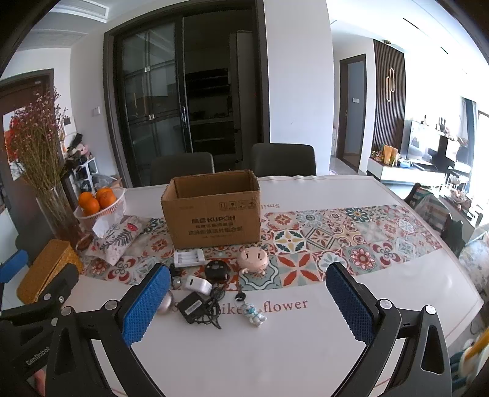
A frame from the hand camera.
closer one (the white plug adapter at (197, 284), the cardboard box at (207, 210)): the white plug adapter
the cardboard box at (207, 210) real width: 22.3 cm
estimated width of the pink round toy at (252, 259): 6.8 cm
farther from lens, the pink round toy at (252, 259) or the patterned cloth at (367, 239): the patterned cloth
